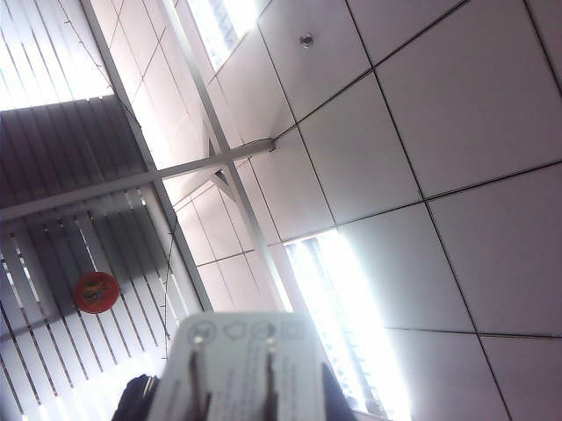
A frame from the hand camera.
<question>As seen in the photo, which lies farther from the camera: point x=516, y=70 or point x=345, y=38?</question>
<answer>point x=345, y=38</answer>
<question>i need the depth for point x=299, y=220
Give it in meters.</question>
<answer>2.43 m</answer>
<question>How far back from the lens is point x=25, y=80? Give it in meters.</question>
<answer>1.82 m</answer>
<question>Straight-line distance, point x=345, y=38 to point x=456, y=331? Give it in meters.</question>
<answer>1.36 m</answer>
